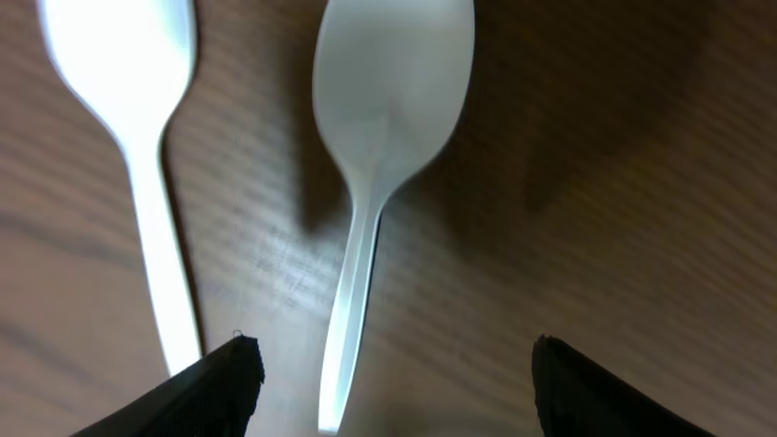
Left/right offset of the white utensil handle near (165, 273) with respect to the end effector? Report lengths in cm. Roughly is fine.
left 7
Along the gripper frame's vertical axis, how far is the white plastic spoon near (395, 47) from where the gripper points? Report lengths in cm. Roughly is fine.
up 7
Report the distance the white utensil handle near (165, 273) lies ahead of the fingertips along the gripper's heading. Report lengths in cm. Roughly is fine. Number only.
4
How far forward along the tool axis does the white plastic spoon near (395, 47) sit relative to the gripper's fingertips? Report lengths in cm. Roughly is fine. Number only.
3
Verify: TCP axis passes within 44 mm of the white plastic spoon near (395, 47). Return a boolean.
False
